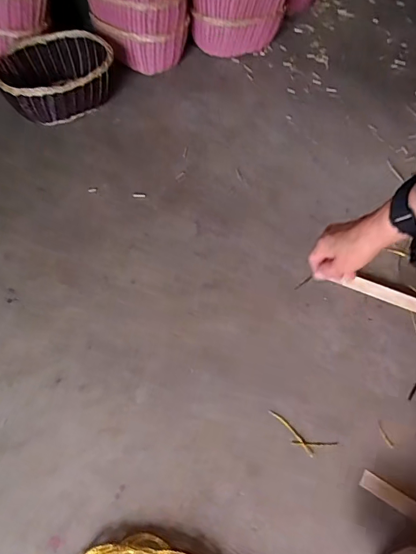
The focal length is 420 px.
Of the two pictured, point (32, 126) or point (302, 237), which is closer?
point (302, 237)

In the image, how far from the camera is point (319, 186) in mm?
1464

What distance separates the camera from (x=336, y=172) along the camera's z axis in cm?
154.0

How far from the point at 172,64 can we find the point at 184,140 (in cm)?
51.0

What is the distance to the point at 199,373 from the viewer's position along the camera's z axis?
1051mm

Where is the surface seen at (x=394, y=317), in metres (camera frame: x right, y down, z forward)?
(0.514, 0.111, 1.179)

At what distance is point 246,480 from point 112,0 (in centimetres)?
163.6

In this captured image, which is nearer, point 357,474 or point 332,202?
point 357,474

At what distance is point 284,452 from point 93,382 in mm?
477

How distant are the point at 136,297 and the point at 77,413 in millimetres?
343

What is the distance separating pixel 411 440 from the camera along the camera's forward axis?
96.5 centimetres

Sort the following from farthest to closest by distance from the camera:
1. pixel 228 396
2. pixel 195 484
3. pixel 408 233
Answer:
pixel 228 396
pixel 195 484
pixel 408 233

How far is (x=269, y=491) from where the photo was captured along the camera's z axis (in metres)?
0.911

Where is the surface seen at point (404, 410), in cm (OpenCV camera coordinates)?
(46.1, 31.5, 100.5)

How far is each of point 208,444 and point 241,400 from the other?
0.421ft

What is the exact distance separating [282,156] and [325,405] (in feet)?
3.054

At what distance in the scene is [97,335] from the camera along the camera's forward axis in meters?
1.101

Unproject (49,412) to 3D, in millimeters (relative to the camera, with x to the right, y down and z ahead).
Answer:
(-367, 316, 973)

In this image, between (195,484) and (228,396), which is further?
(228,396)

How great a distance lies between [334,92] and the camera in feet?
5.942

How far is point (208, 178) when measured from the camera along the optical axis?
57.81 inches

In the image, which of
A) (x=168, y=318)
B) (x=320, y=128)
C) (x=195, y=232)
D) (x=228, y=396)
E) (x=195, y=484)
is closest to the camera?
(x=195, y=484)

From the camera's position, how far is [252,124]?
1.616m
